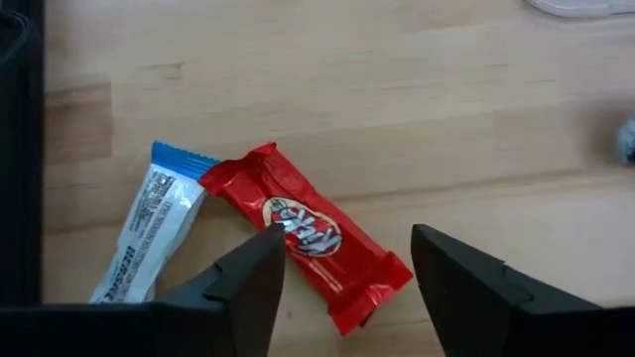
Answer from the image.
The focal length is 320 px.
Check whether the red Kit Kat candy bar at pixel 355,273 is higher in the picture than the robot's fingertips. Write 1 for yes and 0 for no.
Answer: 0
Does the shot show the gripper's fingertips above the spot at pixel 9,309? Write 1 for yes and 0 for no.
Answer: 1
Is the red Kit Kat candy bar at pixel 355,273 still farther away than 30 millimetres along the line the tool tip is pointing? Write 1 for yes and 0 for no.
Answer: 0
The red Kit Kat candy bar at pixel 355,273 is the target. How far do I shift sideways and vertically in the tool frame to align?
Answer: 4 millimetres to the right / 24 millimetres down
